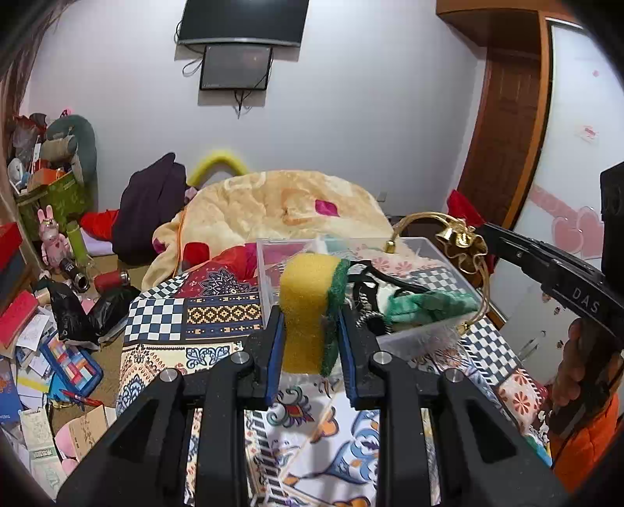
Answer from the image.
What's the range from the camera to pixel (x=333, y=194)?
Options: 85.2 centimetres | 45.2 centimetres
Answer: 85.2 centimetres
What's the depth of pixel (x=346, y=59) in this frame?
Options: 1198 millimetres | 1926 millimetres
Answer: 1198 millimetres
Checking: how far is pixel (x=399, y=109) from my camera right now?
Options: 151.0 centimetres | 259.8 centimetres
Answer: 151.0 centimetres
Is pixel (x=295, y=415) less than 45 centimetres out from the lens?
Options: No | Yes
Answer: Yes
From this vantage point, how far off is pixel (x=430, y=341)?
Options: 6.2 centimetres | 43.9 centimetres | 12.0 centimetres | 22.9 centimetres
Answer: 22.9 centimetres
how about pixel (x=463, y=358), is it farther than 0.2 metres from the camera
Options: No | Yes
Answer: Yes
